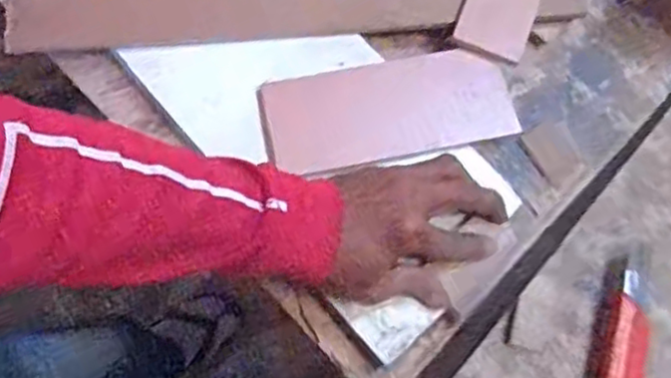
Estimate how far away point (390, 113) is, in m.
0.496
